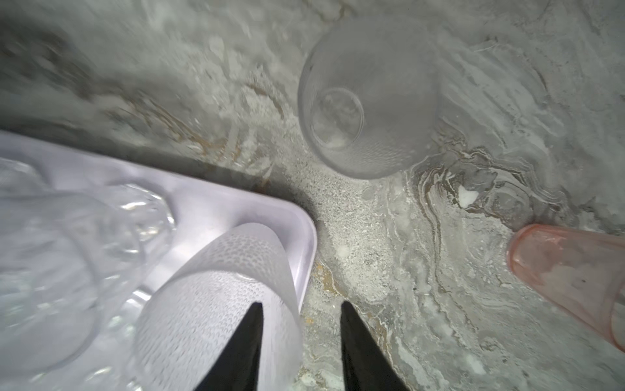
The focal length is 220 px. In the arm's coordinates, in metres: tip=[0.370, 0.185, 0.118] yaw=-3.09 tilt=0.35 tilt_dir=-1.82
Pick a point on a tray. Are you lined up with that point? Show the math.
Tray: pixel (209, 207)
Where the gripper would land: (292, 237)
Offset right in the image ≈ -0.071 m
Offset up in the image ≈ 0.026 m
Image right, in the arm's axes = (cos(yaw), sin(yaw)) = (cos(-3.09), sin(-3.09)) = (-0.999, -0.052)
Image up, in the arm's axes = (-sin(yaw), cos(yaw)) = (0.052, -0.999)
Move = offset right * image right + offset up * image up = -0.071 * (-0.999, -0.052) + 0.026 * (0.052, -0.999) = (0.072, -0.022) m
New position = tip + move = (0.370, 0.185) + (0.072, -0.022) = (0.442, 0.163) m
Distance to move = sqrt(0.072^2 + (-0.022)^2) = 0.075 m
Lined up (within 0.02 m)? 0.075 >= 0.02, so no
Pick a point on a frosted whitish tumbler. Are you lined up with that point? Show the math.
Frosted whitish tumbler: pixel (368, 94)
Where the gripper would land: (292, 237)
Offset right in the image ≈ 0.065 m
Offset up in the image ≈ 0.116 m
Image right, in the arm's axes = (cos(yaw), sin(yaw)) = (cos(-3.09), sin(-3.09)) = (-0.999, -0.052)
Image up, in the arm's axes = (-sin(yaw), cos(yaw)) = (0.052, -0.999)
Move = offset right * image right + offset up * image up = 0.065 * (-0.999, -0.052) + 0.116 * (0.052, -0.999) = (-0.059, -0.119) m
New position = tip + move = (0.370, 0.185) + (-0.059, -0.119) = (0.311, 0.066) m
Distance to move = sqrt((-0.059)^2 + (-0.119)^2) = 0.133 m
Lined up (within 0.02 m)? 0.133 >= 0.02, so no
